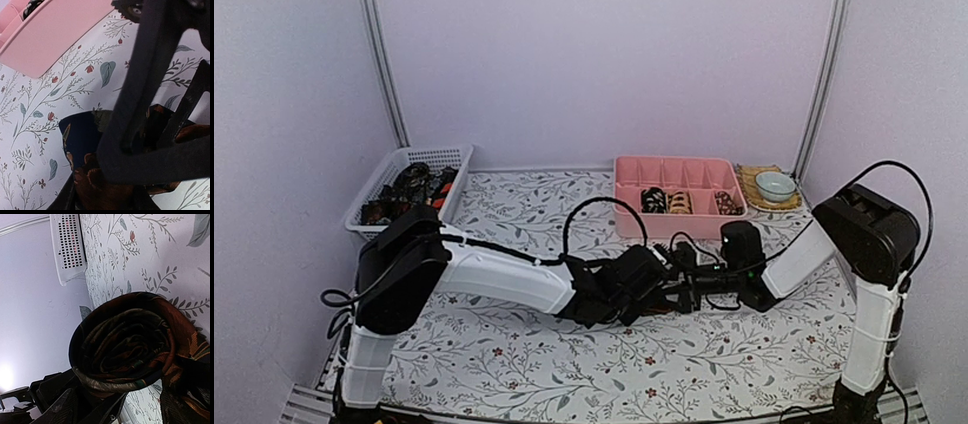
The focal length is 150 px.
Which sits in front relative to the camera, pixel (200, 298) or the wall at (3, 375)?

Looks like pixel (200, 298).

Which sits in front relative to the camera, pixel (109, 279) or pixel (33, 335)?

Looks like pixel (109, 279).

Which sits in front relative to the camera, pixel (73, 242) or pixel (74, 340)?

Looks like pixel (74, 340).

Which sits in front relative to the camera, pixel (14, 384) or pixel (158, 321)?

Looks like pixel (158, 321).

For the log: distance between pixel (74, 340) and the wall at (3, 375) in centimeters?

Best guess: 95.3 centimetres.

how far away is pixel (73, 242) from pixel (33, 335)
[centimeters]

Roughly 52.4 centimetres in a straight line.

Distance, pixel (14, 384) to pixel (200, 298) in centimeters?

Just about 102.5 centimetres.

Judging from the image, how far is pixel (109, 279) from pixel (158, 321) in centimeters?

Around 17.9 centimetres, point to point.

